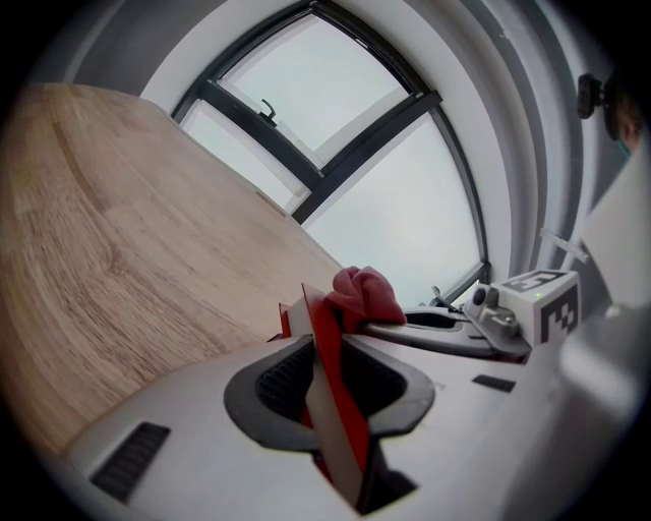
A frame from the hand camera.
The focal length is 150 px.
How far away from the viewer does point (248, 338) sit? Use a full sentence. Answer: Relative to the camera, point (248, 338) sits at a depth of 4.8 inches.
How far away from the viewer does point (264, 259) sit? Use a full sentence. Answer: Relative to the camera, point (264, 259) sits at a depth of 9.0 inches.
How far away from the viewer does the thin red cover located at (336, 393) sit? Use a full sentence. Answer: Relative to the camera, the thin red cover located at (336, 393) sits at a depth of 3.4 inches.
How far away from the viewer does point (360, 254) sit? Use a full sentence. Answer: Relative to the camera, point (360, 254) sits at a depth of 40.5 inches.
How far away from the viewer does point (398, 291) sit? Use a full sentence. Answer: Relative to the camera, point (398, 291) sits at a depth of 48.6 inches.
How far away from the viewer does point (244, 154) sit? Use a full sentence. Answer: Relative to the camera, point (244, 154) sits at a depth of 25.8 inches.
